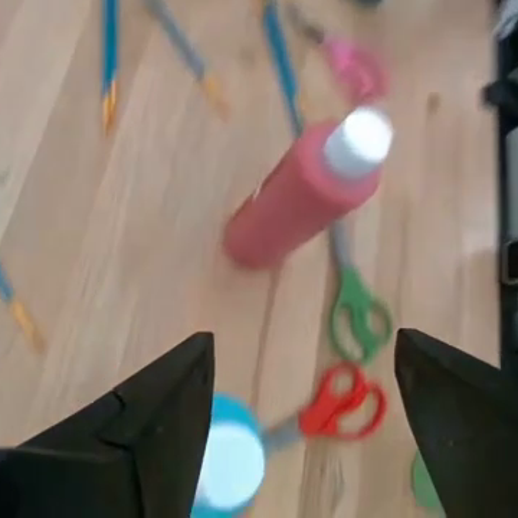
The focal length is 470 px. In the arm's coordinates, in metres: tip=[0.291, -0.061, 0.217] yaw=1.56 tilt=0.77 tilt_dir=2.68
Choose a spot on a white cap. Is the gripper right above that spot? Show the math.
White cap: pixel (359, 143)
Where the gripper would land: (141, 393)
Gap right in the image: about 0.066 m
Gap up in the image: about 0.108 m
Image right, in the arm's axes = (cos(yaw), sin(yaw)) = (cos(1.56), sin(1.56)) = (0.011, 1.000)
Image up, in the arm's axes = (-sin(yaw), cos(yaw)) = (-1.000, 0.011)
Move = gap right * image right + gap up * image up = 0.066 * (0.011, 1.000) + 0.108 * (-1.000, 0.011) = (-0.107, 0.067) m
Goal = tip + move = (0.291, -0.061) + (-0.107, 0.067) = (0.184, 0.006) m
Distance to move = sqrt((-0.107)^2 + 0.067^2) = 0.126 m
Lined up (within 0.02 m)? 0.126 >= 0.02, so no
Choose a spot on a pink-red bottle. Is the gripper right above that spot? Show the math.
Pink-red bottle: pixel (323, 180)
Where the gripper would land: (141, 393)
Gap right in the image: about 0.060 m
Gap up in the image: about 0.099 m
Image right, in the arm's axes = (cos(yaw), sin(yaw)) = (cos(1.56), sin(1.56)) = (0.011, 1.000)
Image up, in the arm's axes = (-sin(yaw), cos(yaw)) = (-1.000, 0.011)
Move = gap right * image right + gap up * image up = 0.060 * (0.011, 1.000) + 0.099 * (-1.000, 0.011) = (-0.098, 0.061) m
Goal = tip + move = (0.291, -0.061) + (-0.098, 0.061) = (0.193, 0.000) m
Distance to move = sqrt((-0.098)^2 + 0.061^2) = 0.115 m
Lined up (within 0.02 m)? 0.115 >= 0.02, so no
